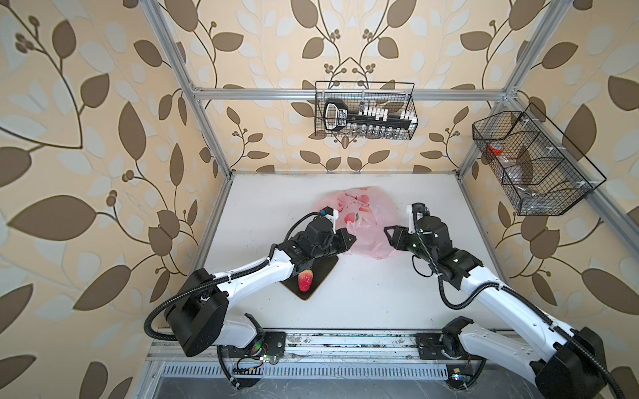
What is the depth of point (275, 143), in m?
1.13
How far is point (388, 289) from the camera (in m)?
0.88
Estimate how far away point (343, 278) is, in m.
0.90
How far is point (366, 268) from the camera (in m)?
0.90
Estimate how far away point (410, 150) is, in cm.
117.2
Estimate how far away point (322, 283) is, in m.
0.87
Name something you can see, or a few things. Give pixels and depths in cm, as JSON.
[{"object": "red capped item in basket", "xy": [497, 147], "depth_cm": 89.2}, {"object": "black tool set in basket", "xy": [337, 116], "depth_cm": 86.0}]
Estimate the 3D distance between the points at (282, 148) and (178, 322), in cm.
85.1
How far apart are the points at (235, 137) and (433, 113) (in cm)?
86.8
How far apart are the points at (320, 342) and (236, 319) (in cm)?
31.1
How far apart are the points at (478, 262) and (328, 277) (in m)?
0.50
